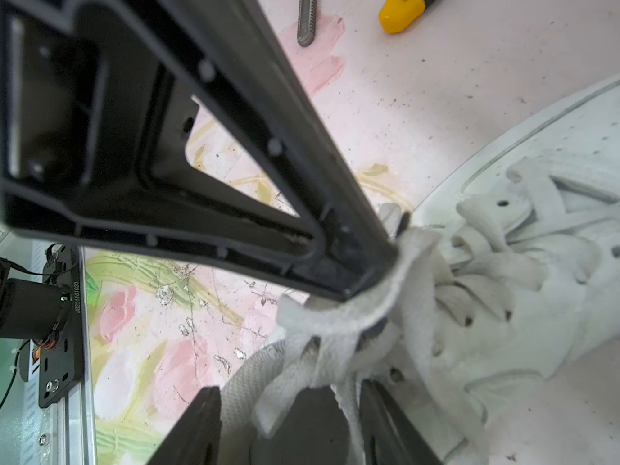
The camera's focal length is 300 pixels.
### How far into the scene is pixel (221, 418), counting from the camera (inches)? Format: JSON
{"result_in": 3.7}

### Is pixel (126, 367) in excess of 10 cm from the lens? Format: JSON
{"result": true}

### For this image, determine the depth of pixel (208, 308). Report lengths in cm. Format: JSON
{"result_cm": 26.9}

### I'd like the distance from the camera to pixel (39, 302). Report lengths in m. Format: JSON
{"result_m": 0.338}

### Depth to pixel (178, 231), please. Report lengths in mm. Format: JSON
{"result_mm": 62}

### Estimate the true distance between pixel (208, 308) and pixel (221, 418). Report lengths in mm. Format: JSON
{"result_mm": 187}

